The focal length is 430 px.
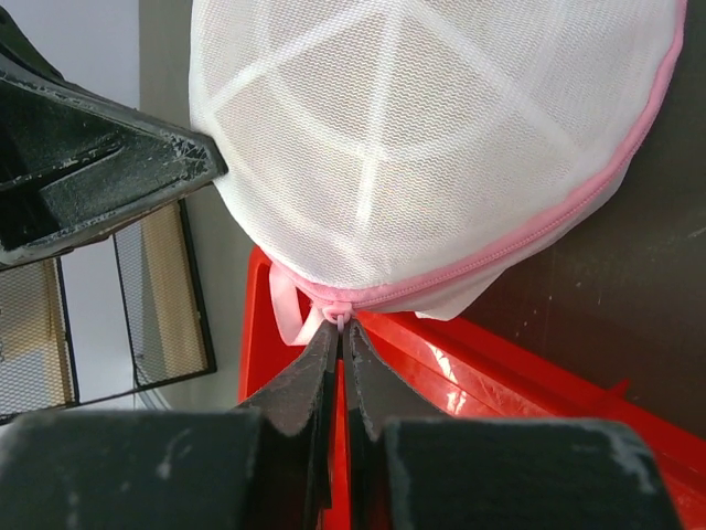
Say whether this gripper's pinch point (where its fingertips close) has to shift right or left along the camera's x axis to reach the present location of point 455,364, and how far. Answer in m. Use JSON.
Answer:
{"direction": "right", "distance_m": 0.045}

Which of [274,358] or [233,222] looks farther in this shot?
[233,222]

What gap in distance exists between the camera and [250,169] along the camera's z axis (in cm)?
14.0

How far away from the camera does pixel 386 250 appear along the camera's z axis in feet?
0.421

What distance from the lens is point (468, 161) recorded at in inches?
4.67

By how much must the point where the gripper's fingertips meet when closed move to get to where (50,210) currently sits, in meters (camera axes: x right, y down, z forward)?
(-0.105, -0.041, 0.004)

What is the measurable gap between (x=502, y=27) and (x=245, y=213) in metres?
0.093

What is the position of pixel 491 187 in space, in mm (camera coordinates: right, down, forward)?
(39, -23, 121)

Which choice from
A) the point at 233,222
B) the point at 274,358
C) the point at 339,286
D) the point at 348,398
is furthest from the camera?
the point at 233,222

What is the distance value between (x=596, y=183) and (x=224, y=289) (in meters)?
0.454

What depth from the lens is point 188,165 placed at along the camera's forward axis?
5.89 inches

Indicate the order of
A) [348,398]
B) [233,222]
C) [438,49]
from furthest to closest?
[233,222] → [438,49] → [348,398]

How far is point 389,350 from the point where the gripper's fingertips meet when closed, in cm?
16.3

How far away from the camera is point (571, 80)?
0.378ft

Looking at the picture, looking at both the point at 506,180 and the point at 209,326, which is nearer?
the point at 506,180

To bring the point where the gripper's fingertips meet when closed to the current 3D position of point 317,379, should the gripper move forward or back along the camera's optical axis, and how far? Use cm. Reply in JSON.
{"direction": "back", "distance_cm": 5.7}

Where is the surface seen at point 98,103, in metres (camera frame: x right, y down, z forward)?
(-0.087, -0.057, 0.147)

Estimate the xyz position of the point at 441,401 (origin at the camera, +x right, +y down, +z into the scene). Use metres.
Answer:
(0.057, 0.084, 0.275)

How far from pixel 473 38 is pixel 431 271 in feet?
0.210

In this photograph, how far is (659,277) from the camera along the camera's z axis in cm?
18.6

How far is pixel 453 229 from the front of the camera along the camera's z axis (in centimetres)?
12.5

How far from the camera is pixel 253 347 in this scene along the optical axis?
312mm

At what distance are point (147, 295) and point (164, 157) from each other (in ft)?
2.086

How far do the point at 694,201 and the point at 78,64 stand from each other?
2.726 ft

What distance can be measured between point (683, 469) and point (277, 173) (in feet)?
0.498

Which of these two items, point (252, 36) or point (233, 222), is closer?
point (252, 36)

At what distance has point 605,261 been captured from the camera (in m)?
0.202
